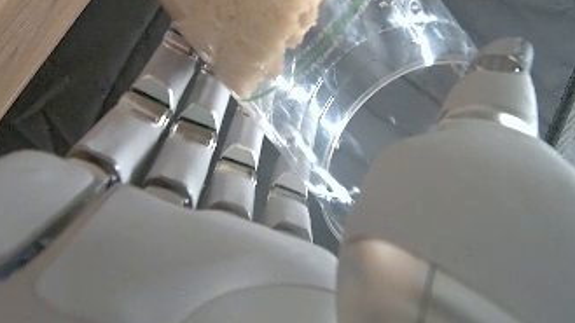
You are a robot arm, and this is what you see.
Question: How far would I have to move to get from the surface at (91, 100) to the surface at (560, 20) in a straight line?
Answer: 0.920 m

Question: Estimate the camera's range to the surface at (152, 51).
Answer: 0.590 m

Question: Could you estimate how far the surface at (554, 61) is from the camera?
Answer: 0.812 m

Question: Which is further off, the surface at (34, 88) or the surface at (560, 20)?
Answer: the surface at (560, 20)

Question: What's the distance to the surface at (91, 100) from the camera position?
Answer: 0.569 m

